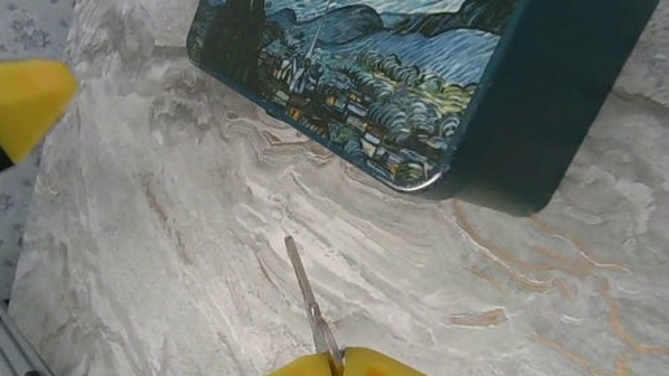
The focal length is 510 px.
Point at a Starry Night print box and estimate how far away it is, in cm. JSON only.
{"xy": [440, 24], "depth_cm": 14.4}
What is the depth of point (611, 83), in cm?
17.9
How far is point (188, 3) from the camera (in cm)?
42.9
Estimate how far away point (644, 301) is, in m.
0.163
